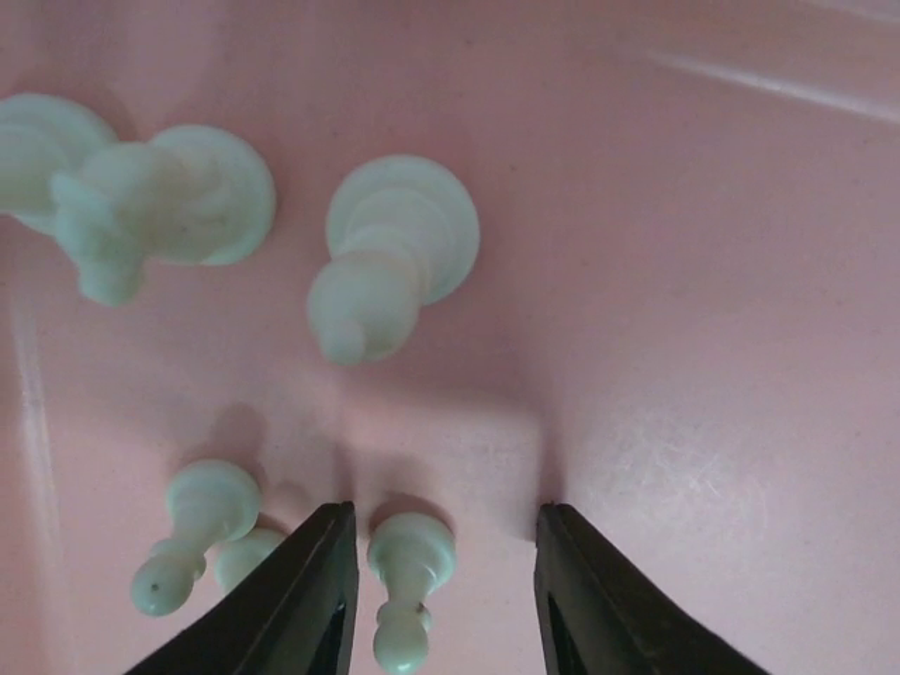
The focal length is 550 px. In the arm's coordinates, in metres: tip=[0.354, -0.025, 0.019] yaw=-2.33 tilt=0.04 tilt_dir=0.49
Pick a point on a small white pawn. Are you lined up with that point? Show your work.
Small white pawn: pixel (214, 498)
Going straight down, the gripper lands at: (448, 538)
Error right in the image ≈ -0.038 m
Error up in the image ≈ 0.009 m
Image right, in the arm's axes = (cos(yaw), sin(yaw)) = (cos(-2.33), sin(-2.33)) = (-0.688, -0.725)
Image up, in the arm's axes = (-sin(yaw), cos(yaw)) = (0.725, -0.688)
Move = error right * image right + error up * image up = -0.038 * (-0.688, -0.725) + 0.009 * (0.725, -0.688) = (0.033, 0.021) m
New position = tip + move = (0.354, -0.025) + (0.033, 0.021) = (0.387, -0.004) m
Distance to move = sqrt(0.033^2 + 0.021^2) = 0.039 m
Lined up (within 0.02 m)? 0.039 >= 0.02, so no
